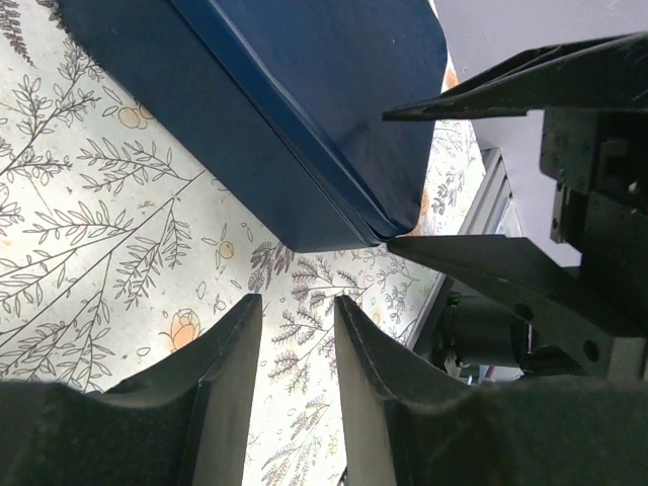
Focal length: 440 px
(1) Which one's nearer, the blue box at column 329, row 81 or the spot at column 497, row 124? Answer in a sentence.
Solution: Weighing the blue box at column 329, row 81 against the spot at column 497, row 124 for camera distance, the nearer is the blue box at column 329, row 81.
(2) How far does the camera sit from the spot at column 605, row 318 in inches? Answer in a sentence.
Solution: From where the picture was taken, the spot at column 605, row 318 is about 6.4 inches away.
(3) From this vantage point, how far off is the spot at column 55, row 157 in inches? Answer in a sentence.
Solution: The depth of the spot at column 55, row 157 is 6.3 inches.
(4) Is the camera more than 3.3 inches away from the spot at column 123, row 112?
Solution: Yes
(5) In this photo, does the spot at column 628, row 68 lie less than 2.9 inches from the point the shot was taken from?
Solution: No
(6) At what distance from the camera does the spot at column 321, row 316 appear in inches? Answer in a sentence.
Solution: In this image, the depth of the spot at column 321, row 316 is roughly 10.9 inches.
